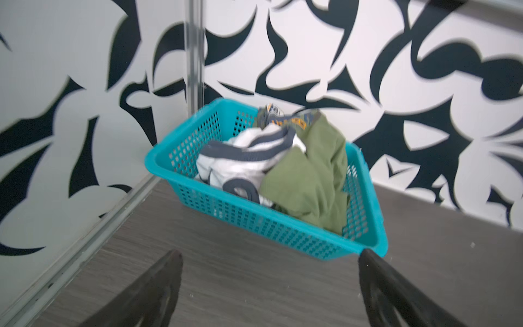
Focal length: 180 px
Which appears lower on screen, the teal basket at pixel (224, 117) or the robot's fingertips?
the robot's fingertips

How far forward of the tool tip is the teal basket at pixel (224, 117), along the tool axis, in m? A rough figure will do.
0.39 metres

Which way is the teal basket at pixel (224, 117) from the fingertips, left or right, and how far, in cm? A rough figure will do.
left: 10 centimetres

